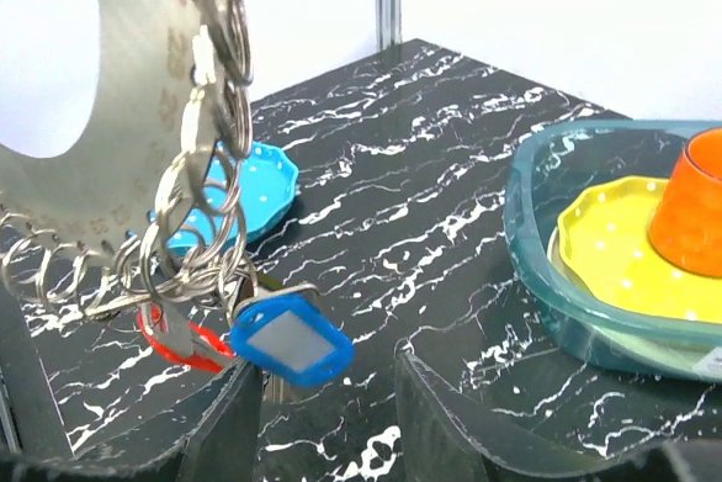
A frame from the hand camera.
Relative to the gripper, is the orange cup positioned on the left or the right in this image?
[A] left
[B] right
B
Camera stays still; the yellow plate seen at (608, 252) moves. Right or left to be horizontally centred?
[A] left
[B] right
A
